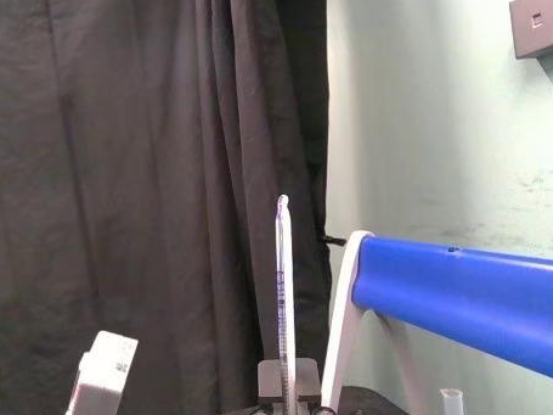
Q: Give me the range from the camera to pixel (x=483, y=152).
A: 84.5 centimetres.
Q: What's the distance from my viewpoint to pixel (x=311, y=65)?
A: 115.7 centimetres.
Q: What's the as-the-crow-flies distance from pixel (x=393, y=23) to pixel (x=142, y=244)?
A: 75.0 centimetres.
Q: Depth estimate for pixel (x=393, y=23), please.
A: 103.5 centimetres.
